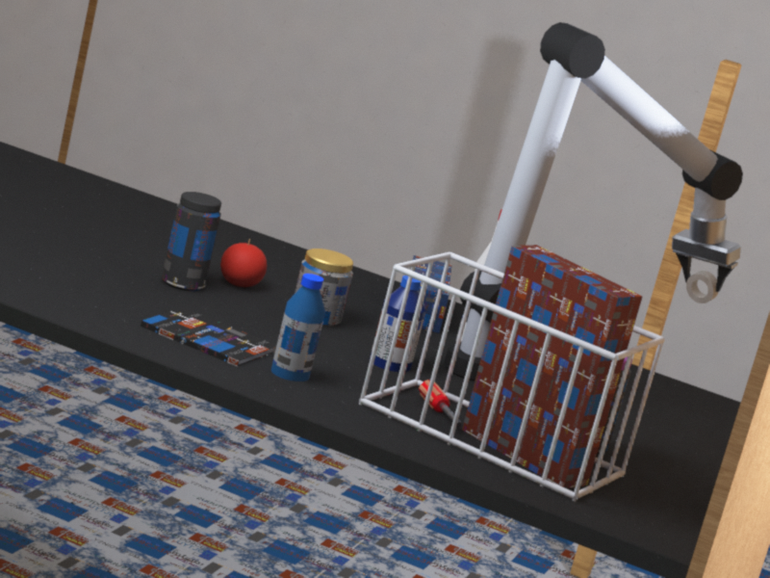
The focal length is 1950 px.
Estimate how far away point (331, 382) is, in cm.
287.6
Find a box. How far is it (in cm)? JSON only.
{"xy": [568, 312], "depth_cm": 267.1}
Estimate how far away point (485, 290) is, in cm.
300.9
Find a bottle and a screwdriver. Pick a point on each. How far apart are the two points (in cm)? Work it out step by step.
Bottle: at (300, 331), depth ~ 282.1 cm
Screwdriver: at (438, 400), depth ~ 285.2 cm
Gap across the image ~ 22.3 cm
Depth gap = 285.2 - 282.1 = 3.1 cm
Total distance = sqrt(gap across the image**2 + depth gap**2) = sqrt(22.3**2 + 3.1**2) = 22.5 cm
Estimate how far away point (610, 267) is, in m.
6.050
